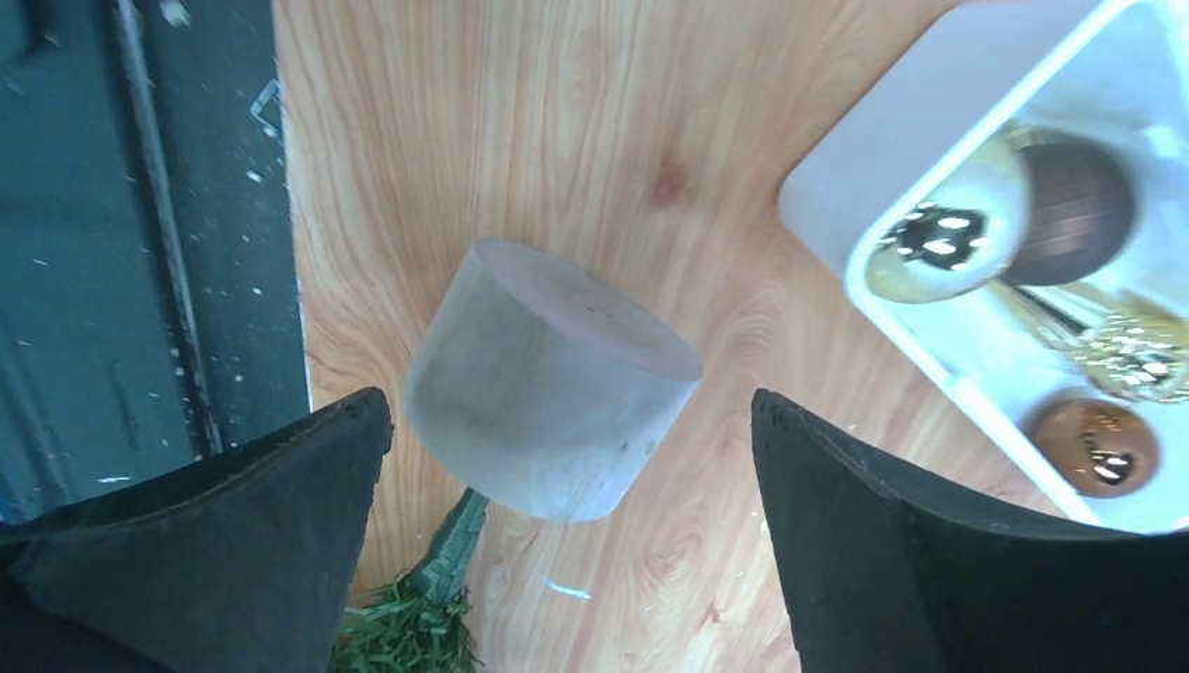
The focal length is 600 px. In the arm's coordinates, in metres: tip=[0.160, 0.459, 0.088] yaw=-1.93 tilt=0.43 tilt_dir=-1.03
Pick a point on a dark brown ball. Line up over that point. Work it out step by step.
Dark brown ball: pixel (1083, 195)
Spot straight below the gripper: (564, 405)
Offset right in the picture: about 0.169 m
Offset up in the picture: about 0.030 m
Picture right, in the arm's axes = (cos(yaw), sin(yaw)) = (cos(-1.93), sin(-1.93)) = (-0.352, -0.936)
Picture up, in the arm's axes = (-sin(yaw), cos(yaw)) = (0.936, -0.352)
Move = offset right * picture right + offset up * picture up = 0.169 * (-0.352, -0.936) + 0.030 * (0.936, -0.352) = (-0.031, -0.169) m
New position = tip + move = (0.160, 0.459) + (-0.031, -0.169) = (0.129, 0.290) m
Distance to move = sqrt((-0.031)^2 + (-0.169)^2) = 0.172 m
Lined up before the move (within 0.02 m)? 0.172 >= 0.02, so no
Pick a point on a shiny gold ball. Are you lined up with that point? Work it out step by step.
Shiny gold ball: pixel (1095, 440)
Spot straight below the gripper: (564, 405)
Offset right in the picture: about 0.256 m
Offset up in the picture: about -0.098 m
Picture right, in the arm's axes = (cos(yaw), sin(yaw)) = (cos(-1.93), sin(-1.93)) = (-0.352, -0.936)
Picture up, in the arm's axes = (-sin(yaw), cos(yaw)) = (0.936, -0.352)
Move = offset right * picture right + offset up * picture up = 0.256 * (-0.352, -0.936) + (-0.098) * (0.936, -0.352) = (-0.182, -0.205) m
New position = tip + move = (0.160, 0.459) + (-0.182, -0.205) = (-0.022, 0.254) m
Distance to move = sqrt((-0.182)^2 + (-0.205)^2) = 0.274 m
Lined up (within 0.02 m)? 0.274 >= 0.02, so no
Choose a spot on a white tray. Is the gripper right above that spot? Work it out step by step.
White tray: pixel (893, 147)
Spot straight below the gripper: (564, 405)
Offset right in the picture: about 0.100 m
Offset up in the picture: about 0.049 m
Picture right, in the arm's axes = (cos(yaw), sin(yaw)) = (cos(-1.93), sin(-1.93)) = (-0.352, -0.936)
Picture up, in the arm's axes = (-sin(yaw), cos(yaw)) = (0.936, -0.352)
Move = offset right * picture right + offset up * picture up = 0.100 * (-0.352, -0.936) + 0.049 * (0.936, -0.352) = (0.011, -0.111) m
New position = tip + move = (0.160, 0.459) + (0.011, -0.111) = (0.171, 0.348) m
Distance to move = sqrt(0.011^2 + (-0.111)^2) = 0.112 m
Lined up (within 0.02 m)? 0.112 >= 0.02, so no
